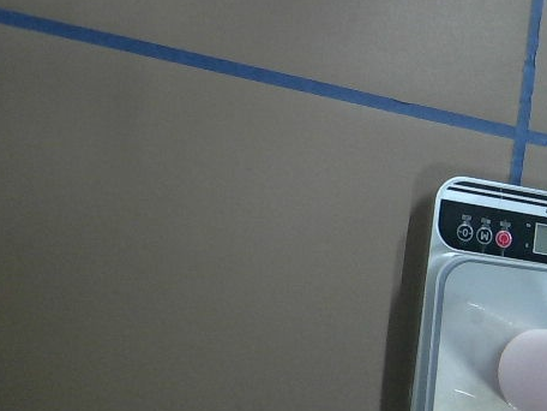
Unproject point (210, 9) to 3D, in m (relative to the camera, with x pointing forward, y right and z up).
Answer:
(0.395, -0.045, 0.139)

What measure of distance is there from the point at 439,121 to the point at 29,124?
0.291m

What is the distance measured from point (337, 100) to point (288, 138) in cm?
4.7

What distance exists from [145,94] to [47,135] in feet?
0.233

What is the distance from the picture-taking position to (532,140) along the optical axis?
42.8 centimetres

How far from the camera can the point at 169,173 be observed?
38.5 centimetres

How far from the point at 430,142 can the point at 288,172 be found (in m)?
0.110

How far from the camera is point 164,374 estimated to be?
0.377 metres

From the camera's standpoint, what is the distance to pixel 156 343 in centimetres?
37.7

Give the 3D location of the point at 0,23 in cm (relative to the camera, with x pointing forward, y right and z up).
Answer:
(37.3, -18.3, 12.2)

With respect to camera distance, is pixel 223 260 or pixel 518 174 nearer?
pixel 223 260

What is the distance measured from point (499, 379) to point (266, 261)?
6.94 inches

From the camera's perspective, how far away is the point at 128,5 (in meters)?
0.387

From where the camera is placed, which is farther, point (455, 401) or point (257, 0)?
point (257, 0)

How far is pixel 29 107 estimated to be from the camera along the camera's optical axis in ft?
1.227

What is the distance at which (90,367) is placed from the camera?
0.371 metres

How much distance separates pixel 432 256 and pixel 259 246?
0.121 m

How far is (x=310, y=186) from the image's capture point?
39.9 centimetres

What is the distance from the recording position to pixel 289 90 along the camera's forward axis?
40.0cm

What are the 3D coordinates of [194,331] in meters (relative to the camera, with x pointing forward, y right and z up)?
(0.382, -0.054, -0.086)

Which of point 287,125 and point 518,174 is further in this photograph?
point 518,174
